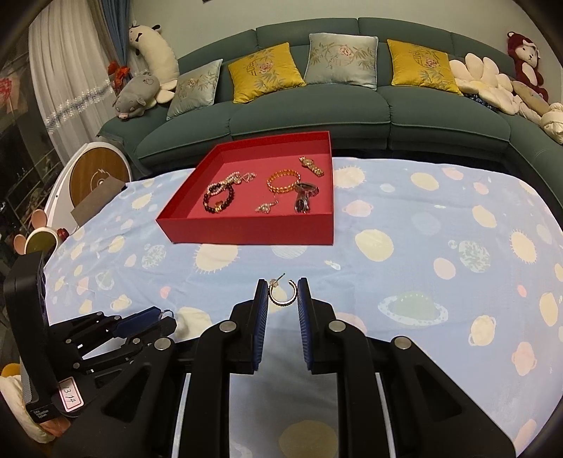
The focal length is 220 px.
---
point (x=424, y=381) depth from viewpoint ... 44 mm
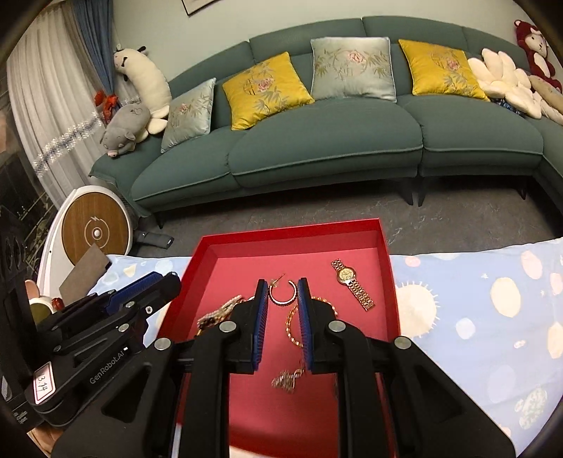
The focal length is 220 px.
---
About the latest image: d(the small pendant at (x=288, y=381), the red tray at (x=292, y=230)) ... 170 mm
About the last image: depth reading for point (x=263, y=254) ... 301 mm
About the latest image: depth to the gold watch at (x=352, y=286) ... 227 mm
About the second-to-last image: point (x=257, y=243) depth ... 266 mm
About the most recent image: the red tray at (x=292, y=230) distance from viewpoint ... 262 mm
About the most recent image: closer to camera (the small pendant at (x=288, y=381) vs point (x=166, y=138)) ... the small pendant at (x=288, y=381)
